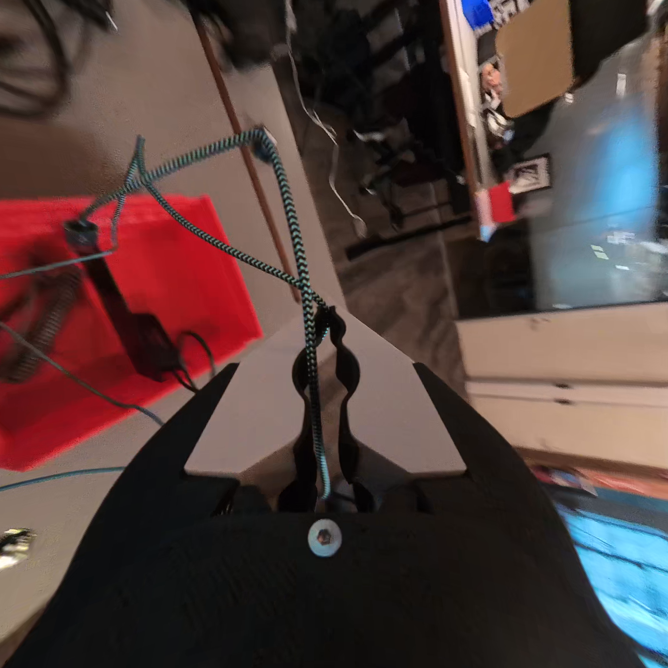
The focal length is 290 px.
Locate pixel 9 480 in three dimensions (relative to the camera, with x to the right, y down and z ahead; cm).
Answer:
(-34.1, 15.3, 30.0)

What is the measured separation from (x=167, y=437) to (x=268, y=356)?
3.8cm

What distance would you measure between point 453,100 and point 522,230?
2410 mm

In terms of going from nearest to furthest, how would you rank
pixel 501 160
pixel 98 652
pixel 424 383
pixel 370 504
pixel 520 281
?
pixel 98 652 → pixel 424 383 → pixel 370 504 → pixel 501 160 → pixel 520 281

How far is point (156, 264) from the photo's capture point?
1.389 ft

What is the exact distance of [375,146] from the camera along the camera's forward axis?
2.224 m

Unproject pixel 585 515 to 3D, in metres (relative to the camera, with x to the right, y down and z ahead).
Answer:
(3.597, 2.598, 4.295)

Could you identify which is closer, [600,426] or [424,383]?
[424,383]

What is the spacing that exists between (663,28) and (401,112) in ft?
7.759

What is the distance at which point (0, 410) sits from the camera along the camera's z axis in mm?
296

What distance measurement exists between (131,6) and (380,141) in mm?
2206

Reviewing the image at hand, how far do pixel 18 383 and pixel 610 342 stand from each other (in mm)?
4526

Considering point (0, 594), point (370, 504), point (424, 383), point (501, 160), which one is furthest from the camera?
point (501, 160)

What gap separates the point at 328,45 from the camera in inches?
68.31

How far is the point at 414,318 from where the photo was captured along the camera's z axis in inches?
117.37

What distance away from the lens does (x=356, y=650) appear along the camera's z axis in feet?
0.128

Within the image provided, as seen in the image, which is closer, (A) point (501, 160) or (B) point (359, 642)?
(B) point (359, 642)

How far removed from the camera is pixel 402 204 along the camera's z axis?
2874mm

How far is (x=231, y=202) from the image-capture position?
0.537m

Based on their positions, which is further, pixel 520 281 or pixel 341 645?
pixel 520 281

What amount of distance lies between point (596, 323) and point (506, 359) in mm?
1013

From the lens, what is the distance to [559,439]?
4.094 m

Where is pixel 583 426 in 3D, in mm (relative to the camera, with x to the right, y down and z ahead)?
(3188, 1175, 3838)
